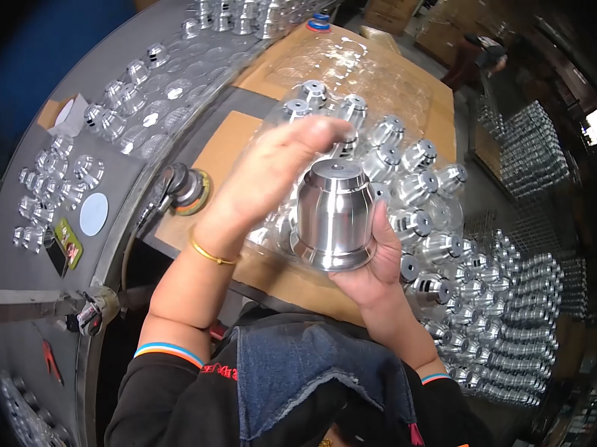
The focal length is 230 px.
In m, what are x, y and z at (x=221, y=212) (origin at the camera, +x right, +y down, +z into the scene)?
(-0.062, -0.010, 0.180)

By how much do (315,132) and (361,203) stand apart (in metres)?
0.078

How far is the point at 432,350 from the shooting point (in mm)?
267

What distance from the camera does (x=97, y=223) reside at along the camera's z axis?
428mm

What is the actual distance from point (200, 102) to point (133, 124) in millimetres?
214

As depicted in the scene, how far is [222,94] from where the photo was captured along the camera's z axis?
60.1 centimetres

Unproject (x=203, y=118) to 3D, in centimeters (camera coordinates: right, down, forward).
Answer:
(-26.4, -30.0, 56.2)

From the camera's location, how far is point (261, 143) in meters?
0.175

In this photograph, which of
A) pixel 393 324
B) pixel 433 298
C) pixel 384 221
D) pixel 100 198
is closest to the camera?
pixel 384 221

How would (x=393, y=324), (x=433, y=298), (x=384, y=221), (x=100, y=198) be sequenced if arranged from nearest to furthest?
(x=384, y=221) → (x=393, y=324) → (x=433, y=298) → (x=100, y=198)

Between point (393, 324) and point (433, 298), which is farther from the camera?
point (433, 298)

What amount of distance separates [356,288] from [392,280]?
40 millimetres

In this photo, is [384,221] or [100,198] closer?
[384,221]

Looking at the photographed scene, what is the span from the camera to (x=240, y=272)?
0.490m

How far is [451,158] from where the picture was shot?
0.715m

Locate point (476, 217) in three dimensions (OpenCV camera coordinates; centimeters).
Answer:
(139.3, -7.2, 142.0)

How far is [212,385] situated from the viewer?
14.9 centimetres

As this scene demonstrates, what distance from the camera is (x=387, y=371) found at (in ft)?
0.592

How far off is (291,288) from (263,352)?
298 mm

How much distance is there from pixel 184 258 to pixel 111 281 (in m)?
0.477

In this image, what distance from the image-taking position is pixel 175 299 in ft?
0.698

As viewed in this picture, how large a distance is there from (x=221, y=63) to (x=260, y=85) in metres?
0.171
